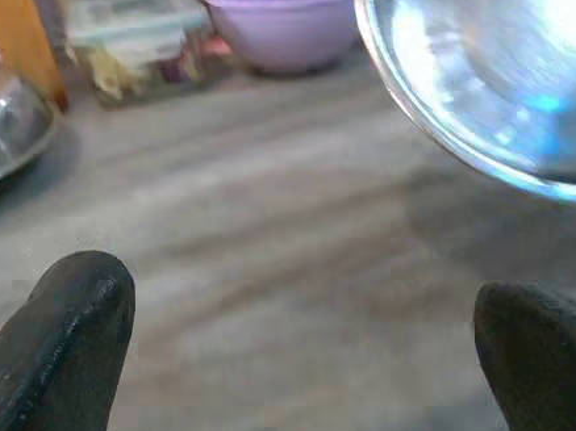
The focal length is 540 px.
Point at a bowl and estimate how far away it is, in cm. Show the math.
Pixel: (295, 38)
Endpoints: (282, 2), (285, 73)
Span in the image = √((285 − 282)² + (73 − 2)²) = 71 px
True span ≈ 5.5 cm
Depth = focal length × true span / span in the image = 540 × 5.5 / 71 = 41.8 cm
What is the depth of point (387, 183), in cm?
28.2
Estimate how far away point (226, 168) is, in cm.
31.7
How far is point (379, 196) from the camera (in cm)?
27.1
